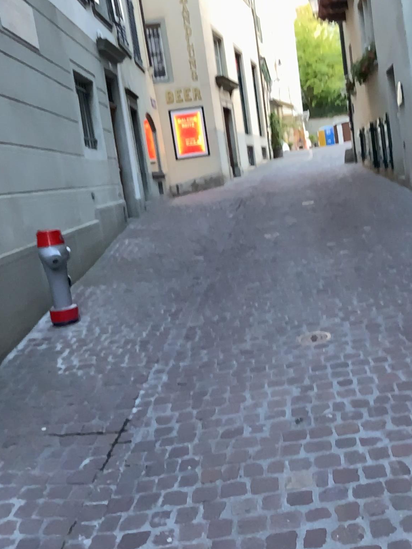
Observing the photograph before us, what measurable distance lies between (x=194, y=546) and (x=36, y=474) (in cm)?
94

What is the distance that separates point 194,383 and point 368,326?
1.14 metres

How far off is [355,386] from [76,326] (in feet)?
8.00

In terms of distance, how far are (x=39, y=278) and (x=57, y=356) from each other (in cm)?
111

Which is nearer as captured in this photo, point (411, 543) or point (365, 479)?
point (411, 543)

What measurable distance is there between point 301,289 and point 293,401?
1.86 metres

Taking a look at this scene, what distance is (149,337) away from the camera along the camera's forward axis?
4055 millimetres

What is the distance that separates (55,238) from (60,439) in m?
2.16

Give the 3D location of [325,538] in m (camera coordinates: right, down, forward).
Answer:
(0.38, 0.83, 1.80)

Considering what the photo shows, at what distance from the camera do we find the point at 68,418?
10.0ft

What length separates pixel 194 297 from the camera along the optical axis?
4.71 meters

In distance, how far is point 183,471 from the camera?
2357mm

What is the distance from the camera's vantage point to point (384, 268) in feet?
14.7

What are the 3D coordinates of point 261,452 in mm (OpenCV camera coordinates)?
(227, 732, 2357)

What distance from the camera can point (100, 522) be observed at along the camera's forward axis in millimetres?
2163

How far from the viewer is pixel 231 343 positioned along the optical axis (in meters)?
3.67

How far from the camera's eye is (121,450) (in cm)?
263

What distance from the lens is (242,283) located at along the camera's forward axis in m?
4.85

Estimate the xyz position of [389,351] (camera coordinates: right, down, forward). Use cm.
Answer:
(100, 42, 310)
